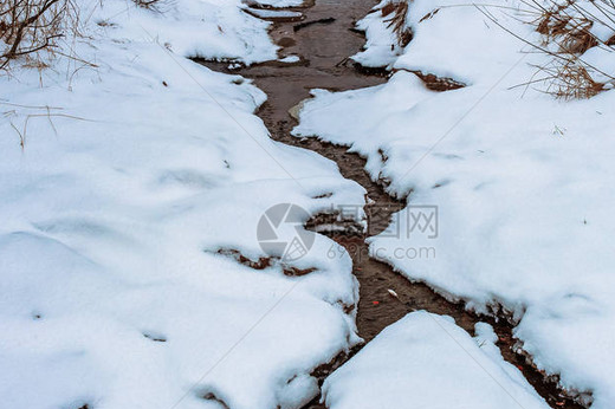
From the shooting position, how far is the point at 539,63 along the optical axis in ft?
12.2

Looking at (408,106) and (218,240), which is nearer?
(218,240)

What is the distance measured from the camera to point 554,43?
3.89m

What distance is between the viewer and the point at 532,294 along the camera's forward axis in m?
2.05

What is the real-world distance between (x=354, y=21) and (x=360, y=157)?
3.84 meters

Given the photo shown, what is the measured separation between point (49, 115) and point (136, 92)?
81 centimetres

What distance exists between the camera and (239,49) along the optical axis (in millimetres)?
5694

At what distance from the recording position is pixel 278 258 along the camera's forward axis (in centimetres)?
240

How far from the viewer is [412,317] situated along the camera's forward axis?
6.91 ft

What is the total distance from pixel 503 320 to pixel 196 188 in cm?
170

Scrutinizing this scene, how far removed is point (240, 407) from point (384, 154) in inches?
86.6

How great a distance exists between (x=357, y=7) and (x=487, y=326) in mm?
6389

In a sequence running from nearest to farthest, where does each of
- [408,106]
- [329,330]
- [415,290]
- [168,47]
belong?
[329,330], [415,290], [408,106], [168,47]

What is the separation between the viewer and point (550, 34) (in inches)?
155

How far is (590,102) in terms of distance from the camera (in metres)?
3.05

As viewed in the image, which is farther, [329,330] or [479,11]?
[479,11]

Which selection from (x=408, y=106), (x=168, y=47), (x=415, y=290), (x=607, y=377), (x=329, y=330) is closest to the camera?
(x=607, y=377)

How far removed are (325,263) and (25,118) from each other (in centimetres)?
187

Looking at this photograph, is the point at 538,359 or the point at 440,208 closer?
the point at 538,359

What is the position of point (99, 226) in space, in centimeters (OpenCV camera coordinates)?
(-90, 10, 225)

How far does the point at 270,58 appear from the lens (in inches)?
221

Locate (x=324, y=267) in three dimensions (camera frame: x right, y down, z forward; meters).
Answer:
(0.09, 0.31, 2.41)

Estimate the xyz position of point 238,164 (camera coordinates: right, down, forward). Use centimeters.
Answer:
(-41, -24, 309)
